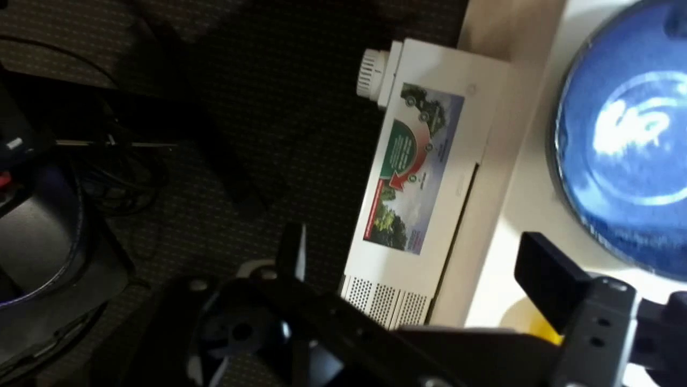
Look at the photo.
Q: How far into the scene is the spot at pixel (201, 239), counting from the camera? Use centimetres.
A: 122cm
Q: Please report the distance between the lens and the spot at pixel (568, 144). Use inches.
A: 11in
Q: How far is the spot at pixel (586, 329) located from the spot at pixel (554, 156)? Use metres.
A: 0.22m
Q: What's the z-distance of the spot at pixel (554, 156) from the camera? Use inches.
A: 11in
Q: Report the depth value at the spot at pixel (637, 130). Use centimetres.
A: 31cm
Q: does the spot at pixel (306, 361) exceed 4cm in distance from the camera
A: yes
